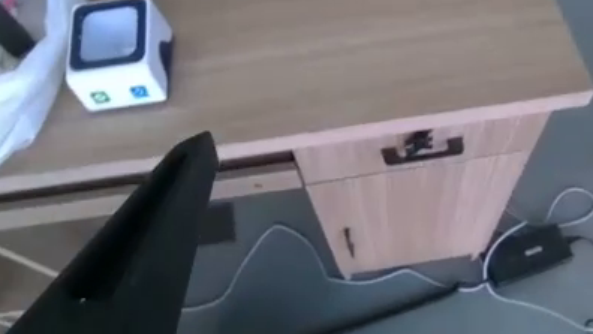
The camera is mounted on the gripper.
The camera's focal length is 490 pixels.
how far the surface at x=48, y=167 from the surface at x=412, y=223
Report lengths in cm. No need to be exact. 55 cm
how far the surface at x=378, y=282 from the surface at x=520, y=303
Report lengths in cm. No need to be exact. 34 cm
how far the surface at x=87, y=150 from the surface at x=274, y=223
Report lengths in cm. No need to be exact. 68 cm
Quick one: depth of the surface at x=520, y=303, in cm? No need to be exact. 110 cm
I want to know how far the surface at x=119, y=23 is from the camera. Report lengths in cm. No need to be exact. 60 cm
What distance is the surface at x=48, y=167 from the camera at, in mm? 598 mm
